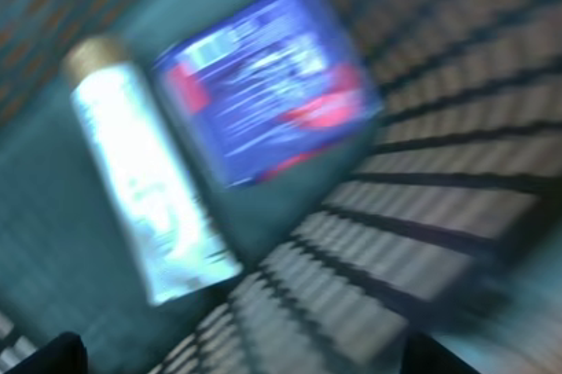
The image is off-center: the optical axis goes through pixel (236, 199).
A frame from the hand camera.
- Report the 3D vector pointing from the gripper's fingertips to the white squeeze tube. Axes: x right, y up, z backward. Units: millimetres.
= (-44, -15, -279)
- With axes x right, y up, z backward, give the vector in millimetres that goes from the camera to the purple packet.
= (23, 93, -355)
